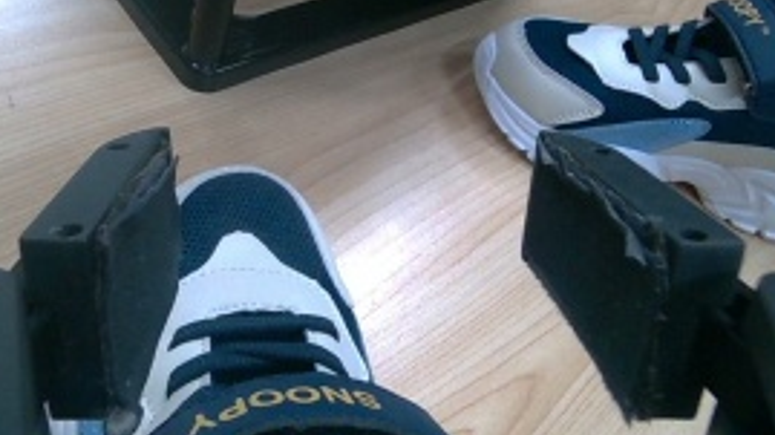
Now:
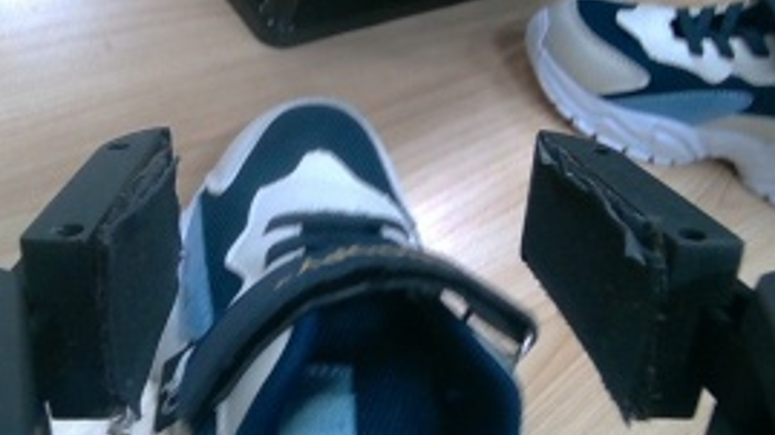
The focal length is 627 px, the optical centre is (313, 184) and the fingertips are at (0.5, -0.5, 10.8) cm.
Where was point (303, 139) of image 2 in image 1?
[222, 217]
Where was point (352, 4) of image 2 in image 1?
[286, 36]
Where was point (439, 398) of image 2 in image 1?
out of view
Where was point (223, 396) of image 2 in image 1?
out of view
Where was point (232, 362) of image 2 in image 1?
out of view
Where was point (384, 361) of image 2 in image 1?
out of view
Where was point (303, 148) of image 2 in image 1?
[221, 229]
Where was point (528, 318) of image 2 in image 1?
out of view
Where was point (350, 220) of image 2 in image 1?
[271, 320]
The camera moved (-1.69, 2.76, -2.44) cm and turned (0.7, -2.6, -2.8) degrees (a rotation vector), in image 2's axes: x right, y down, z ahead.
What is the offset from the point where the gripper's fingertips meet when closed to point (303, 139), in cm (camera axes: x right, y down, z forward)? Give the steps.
In image 1: (222, 217)
Lens distortion: small
Corrected for the turn = (222, 217) rotated by (-0.7, 2.6, 2.8) degrees = (249, 221)
Parallax in y = 221 − 139 = 82 px
Pixels from centre = 221 − 184 = 37 px
Depth = (focal length × move down − pixels from centre × move ahead) / parallax = (627 × 2.76 − 37 × (-2.44)) / 82 = (1730.52 − (-90.28)) / 82 = 1820.8 / 82 = 22.2 cm
Right of the camera = (x − centre x) × depth / focal length = (303 − 313) × 22.2 / 627 = -0.4 cm
Down from the camera = (y − centre y) × depth / focal length = (139 − 184) × 22.2 / 627 = -1.6 cm
From the fingertips = (right, down, depth) − fingertips = (-0.4, -1.6, 22.2) − (0.5, -0.5, 10.8) = (-0.9, -1.1, 11.4) cm
Between the fingers? no
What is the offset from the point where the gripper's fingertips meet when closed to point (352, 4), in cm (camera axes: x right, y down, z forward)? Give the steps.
In image 1: (286, 36)
Lens distortion: small
Corrected for the turn = (286, 36) rotated by (-0.7, 2.6, 2.8) degrees = (322, 44)
Parallax in y = 44 − 4 = 40 px
Pixels from centre = 44 − 184 = -140 px
Depth = (focal length × move down − pixels from centre × move ahead) / parallax = (627 × 2.76 − (-140) × (-2.44)) / 40 = (1730.52 − 341.6) / 40 = 1388.92 / 40 = 34.7 cm
Right of the camera = (x − centre x) × depth / focal length = (352 − 313) × 34.7 / 627 = 2.2 cm
Down from the camera = (y − centre y) × depth / focal length = (4 − 184) × 34.7 / 627 = -10.0 cm
From the fingertips = (right, down, depth) − fingertips = (2.2, -10.0, 34.7) − (0.5, -0.5, 10.8) = (1.7, -9.5, 23.9) cm
Between the fingers? no
